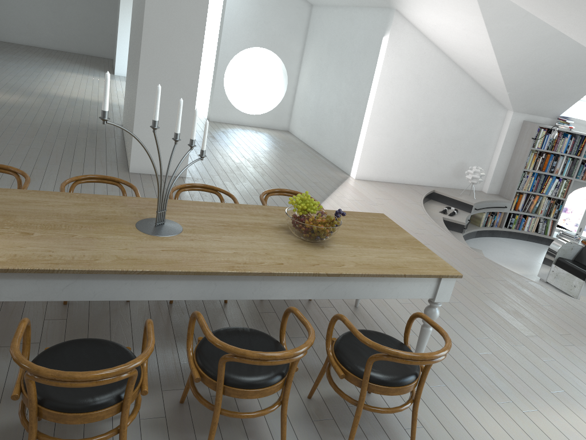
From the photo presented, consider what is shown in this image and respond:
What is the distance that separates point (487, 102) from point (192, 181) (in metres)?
5.17

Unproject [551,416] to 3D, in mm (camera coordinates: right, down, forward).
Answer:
(1670, 1366, 3271)

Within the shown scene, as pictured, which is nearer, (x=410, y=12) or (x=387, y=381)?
(x=387, y=381)

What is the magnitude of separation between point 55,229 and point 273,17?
8.48 metres

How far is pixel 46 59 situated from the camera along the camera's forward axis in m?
14.3

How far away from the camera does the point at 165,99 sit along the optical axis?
6130 mm

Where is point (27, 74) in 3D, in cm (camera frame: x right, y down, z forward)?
(-604, -297, 1155)

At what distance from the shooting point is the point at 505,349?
396cm

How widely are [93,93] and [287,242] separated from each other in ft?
30.3

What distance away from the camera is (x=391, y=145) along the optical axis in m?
8.20

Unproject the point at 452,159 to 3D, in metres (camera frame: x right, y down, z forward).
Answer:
(2.74, -0.77, 8.70)

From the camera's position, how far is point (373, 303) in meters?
4.26

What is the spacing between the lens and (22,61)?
1319 centimetres

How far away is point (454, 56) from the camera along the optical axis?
7.78 meters

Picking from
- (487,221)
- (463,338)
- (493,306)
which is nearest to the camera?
(463,338)

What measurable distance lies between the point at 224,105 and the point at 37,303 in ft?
24.9

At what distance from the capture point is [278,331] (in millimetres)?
3596

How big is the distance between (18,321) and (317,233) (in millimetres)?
1933

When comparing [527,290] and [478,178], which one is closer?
[527,290]

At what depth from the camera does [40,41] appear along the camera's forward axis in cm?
1680

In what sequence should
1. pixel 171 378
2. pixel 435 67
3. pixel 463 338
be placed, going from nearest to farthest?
pixel 171 378, pixel 463 338, pixel 435 67

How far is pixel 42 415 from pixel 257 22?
924 cm

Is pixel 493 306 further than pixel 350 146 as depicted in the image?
No
